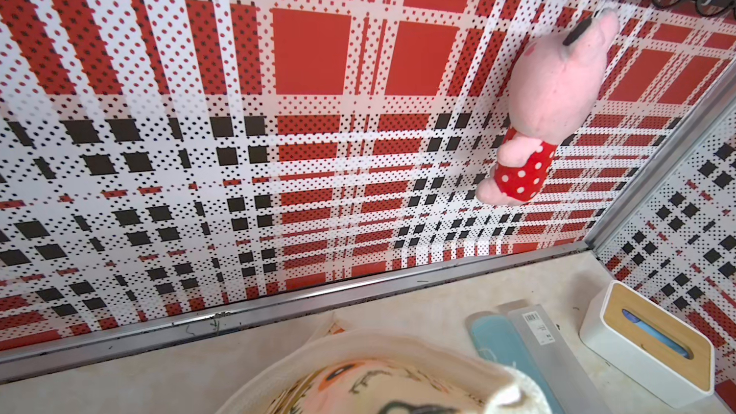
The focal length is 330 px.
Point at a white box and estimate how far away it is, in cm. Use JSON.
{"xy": [674, 376], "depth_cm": 51.0}
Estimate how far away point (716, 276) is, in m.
0.612
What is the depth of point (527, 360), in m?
0.520
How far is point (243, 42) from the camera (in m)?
0.280
